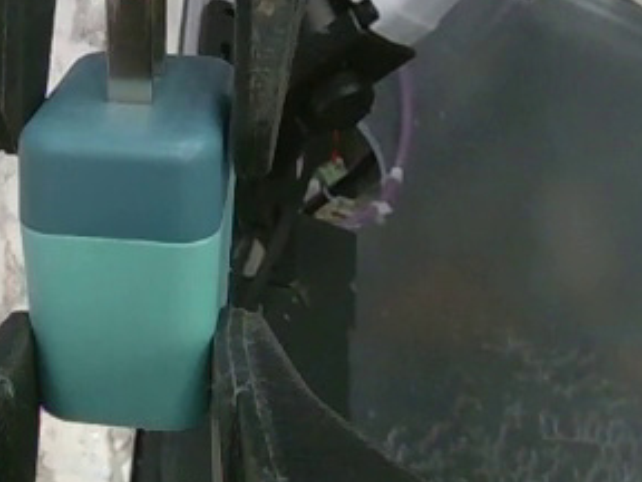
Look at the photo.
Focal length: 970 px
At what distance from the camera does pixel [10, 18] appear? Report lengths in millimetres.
119
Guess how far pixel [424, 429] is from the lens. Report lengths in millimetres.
579
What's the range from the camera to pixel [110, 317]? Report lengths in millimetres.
128
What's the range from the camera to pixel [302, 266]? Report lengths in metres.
0.582
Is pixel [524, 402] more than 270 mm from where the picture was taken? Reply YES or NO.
YES.
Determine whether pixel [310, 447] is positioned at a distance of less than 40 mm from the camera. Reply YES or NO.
NO.
